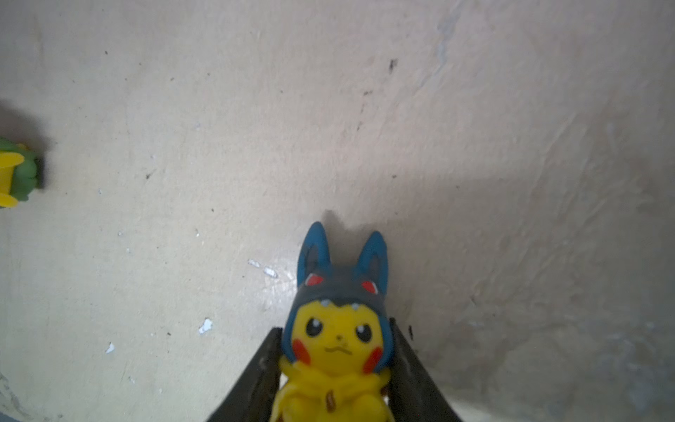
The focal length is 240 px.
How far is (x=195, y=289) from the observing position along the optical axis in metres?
0.129

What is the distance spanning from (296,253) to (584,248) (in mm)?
109

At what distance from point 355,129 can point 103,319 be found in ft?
0.630

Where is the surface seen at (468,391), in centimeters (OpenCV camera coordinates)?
(5.5, 7.1, 9.8)

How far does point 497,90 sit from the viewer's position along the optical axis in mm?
84

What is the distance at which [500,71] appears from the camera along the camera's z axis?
84 mm

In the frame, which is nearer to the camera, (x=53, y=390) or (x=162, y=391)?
(x=162, y=391)

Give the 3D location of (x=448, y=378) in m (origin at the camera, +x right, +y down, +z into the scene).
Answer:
(0.048, 0.067, 0.099)

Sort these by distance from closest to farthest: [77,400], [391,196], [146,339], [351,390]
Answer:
[351,390] < [391,196] < [146,339] < [77,400]

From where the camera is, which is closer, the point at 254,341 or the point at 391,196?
the point at 391,196

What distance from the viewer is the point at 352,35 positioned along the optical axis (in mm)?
95

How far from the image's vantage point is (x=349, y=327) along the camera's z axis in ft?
0.237

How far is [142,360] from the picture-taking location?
14.6cm

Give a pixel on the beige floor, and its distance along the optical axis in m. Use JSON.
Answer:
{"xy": [475, 146], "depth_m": 0.088}

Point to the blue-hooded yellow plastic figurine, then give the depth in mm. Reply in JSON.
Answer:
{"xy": [338, 351], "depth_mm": 70}

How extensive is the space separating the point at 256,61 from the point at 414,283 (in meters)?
0.114

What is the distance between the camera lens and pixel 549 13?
0.258 feet

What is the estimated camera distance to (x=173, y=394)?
0.143 metres

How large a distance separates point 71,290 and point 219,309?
0.384ft
